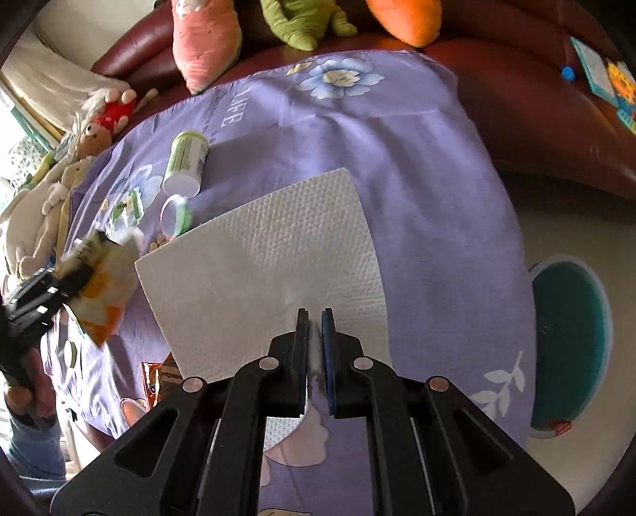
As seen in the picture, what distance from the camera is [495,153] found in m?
0.342

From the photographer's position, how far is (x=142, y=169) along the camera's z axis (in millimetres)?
363

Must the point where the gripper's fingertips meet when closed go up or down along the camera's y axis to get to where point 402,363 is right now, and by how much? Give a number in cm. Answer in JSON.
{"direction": "down", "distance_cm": 4.1}

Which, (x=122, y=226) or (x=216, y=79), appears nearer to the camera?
(x=122, y=226)

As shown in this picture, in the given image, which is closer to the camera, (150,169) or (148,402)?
(148,402)

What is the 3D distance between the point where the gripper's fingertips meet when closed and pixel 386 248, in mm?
95

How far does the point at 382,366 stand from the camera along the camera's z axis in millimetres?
73

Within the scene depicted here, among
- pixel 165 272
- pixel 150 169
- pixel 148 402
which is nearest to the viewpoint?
pixel 165 272

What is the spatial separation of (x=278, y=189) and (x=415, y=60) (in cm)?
34.0

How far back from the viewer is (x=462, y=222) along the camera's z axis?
0.594 ft

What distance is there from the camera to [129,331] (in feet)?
0.768

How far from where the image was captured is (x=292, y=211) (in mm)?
118

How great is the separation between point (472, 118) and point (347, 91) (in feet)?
0.834

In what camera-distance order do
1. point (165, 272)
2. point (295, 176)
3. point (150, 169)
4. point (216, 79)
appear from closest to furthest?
point (165, 272) < point (295, 176) < point (150, 169) < point (216, 79)

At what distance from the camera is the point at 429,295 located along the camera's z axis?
170 millimetres

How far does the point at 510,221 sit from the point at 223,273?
0.235 m

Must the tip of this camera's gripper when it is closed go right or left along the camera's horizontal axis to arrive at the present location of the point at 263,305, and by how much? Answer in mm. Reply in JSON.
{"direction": "left", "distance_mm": 27}

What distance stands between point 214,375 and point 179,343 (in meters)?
0.028

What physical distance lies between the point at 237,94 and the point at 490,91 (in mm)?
515

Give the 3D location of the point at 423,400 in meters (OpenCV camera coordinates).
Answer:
(0.034, 0.045, 0.061)

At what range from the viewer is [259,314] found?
0.122 metres

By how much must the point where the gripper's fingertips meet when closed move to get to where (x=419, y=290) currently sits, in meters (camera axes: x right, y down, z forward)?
(0.079, -0.010, 0.044)

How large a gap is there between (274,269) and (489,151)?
1.528ft

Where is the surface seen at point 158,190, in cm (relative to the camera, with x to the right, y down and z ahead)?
(-24.6, -10.4, 31.7)

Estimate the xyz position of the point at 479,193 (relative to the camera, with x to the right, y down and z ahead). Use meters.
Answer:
(0.154, -0.059, 0.184)

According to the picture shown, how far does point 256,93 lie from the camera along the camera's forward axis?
340 mm

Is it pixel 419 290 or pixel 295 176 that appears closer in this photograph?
pixel 419 290
